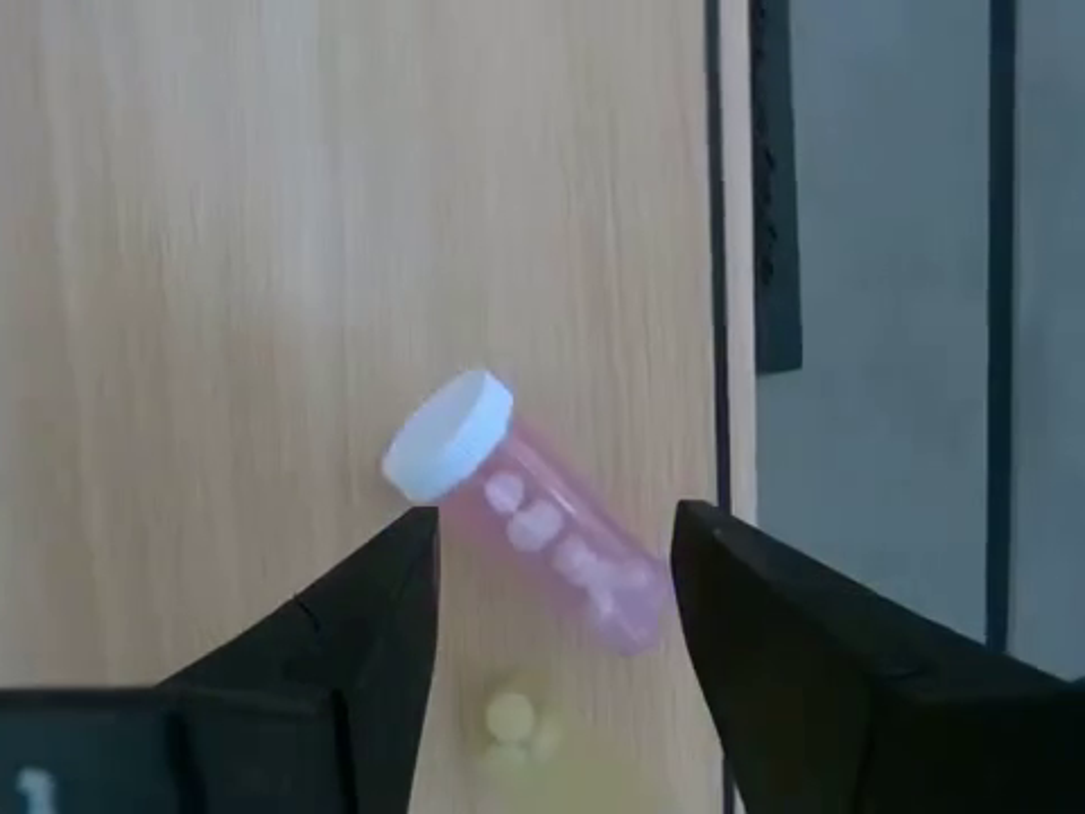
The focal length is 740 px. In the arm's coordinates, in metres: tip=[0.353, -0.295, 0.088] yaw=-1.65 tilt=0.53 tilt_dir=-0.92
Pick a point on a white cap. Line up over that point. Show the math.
White cap: pixel (455, 430)
Where the gripper would land: (455, 498)
Error right in the picture ≈ -0.001 m
Error up in the picture ≈ 0.015 m
Picture right, in the arm's axes = (cos(yaw), sin(yaw)) = (cos(-1.65), sin(-1.65)) = (-0.079, -0.997)
Picture up, in the arm's axes = (-sin(yaw), cos(yaw)) = (0.997, -0.079)
Move = error right × picture right + error up × picture up = -0.001 × (-0.079, -0.997) + 0.015 × (0.997, -0.079) = (0.015, 0.000) m
Goal = tip + move = (0.353, -0.295) + (0.015, 0.000) = (0.368, -0.295) m
Distance to move = √(0.015² + 0.000²) = 0.015 m
Lined up to begin with (within 0.02 m)? 0.015 < 0.02, so yes
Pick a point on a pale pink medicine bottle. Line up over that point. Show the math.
Pale pink medicine bottle: pixel (595, 564)
Where the gripper would land: (455, 498)
Error right in the picture ≈ 0.032 m
Error up in the picture ≈ -0.015 m
Picture right, in the arm's axes = (cos(yaw), sin(yaw)) = (cos(-1.65), sin(-1.65)) = (-0.079, -0.997)
Picture up, in the arm's axes = (-sin(yaw), cos(yaw)) = (0.997, -0.079)
Move = error right × picture right + error up × picture up = 0.032 × (-0.079, -0.997) + (-0.015) × (0.997, -0.079) = (-0.017, -0.031) m
Goal = tip + move = (0.353, -0.295) + (-0.017, -0.031) = (0.336, -0.326) m
Distance to move = √((-0.017)² + (-0.031)²) = 0.035 m
Lined up to begin with (within 0.02 m)? 0.035 ≥ 0.02, so no
